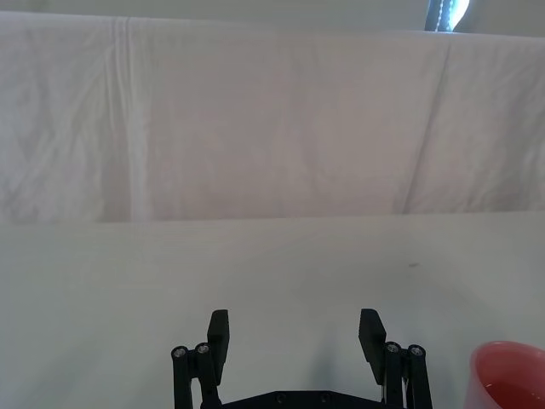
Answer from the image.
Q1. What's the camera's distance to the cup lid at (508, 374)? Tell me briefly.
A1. 0.248 meters or so.

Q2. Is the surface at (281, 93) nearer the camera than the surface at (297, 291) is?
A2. nope

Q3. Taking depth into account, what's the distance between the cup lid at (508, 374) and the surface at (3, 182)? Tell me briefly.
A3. Roughly 0.704 meters in a straight line.

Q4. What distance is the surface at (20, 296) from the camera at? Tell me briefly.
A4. Somewhere near 0.387 meters.

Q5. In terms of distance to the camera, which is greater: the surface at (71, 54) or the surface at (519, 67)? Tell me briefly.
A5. It's the surface at (519, 67).

